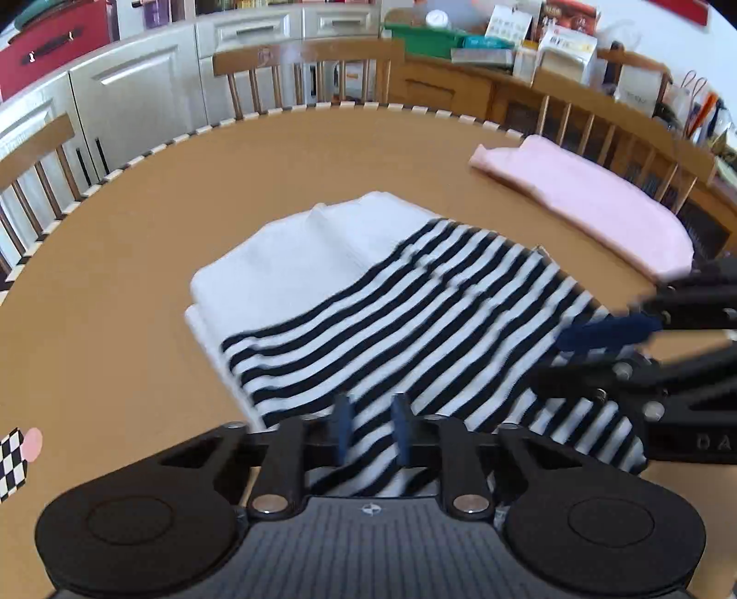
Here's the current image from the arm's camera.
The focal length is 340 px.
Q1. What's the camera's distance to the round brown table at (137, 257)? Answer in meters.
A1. Somewhere near 0.249 m.

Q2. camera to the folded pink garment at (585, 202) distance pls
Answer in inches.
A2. It's about 12.9 in away.

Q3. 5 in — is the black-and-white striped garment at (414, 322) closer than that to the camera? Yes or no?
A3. no

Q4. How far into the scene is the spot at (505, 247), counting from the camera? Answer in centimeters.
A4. Roughly 23.7 cm from the viewpoint.

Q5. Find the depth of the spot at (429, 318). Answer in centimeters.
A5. Its depth is about 20.3 cm.

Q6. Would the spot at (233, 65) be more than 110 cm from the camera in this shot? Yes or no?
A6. no

